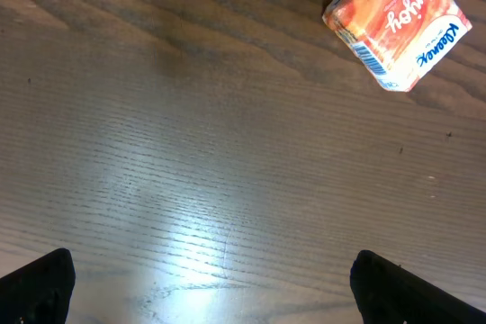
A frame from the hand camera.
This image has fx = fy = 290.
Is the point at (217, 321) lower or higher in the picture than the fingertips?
lower
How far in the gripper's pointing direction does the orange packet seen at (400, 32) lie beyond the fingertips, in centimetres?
12.2
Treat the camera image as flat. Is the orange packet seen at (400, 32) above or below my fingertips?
above
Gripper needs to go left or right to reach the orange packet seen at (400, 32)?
right
